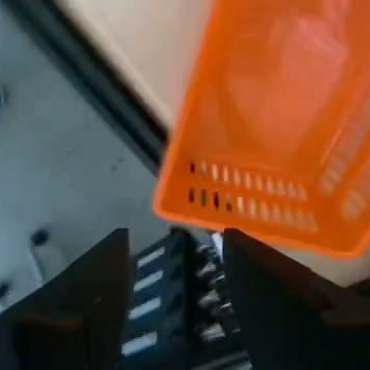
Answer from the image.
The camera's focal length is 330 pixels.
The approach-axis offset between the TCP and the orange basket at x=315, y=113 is 102mm.
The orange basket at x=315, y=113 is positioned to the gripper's right.
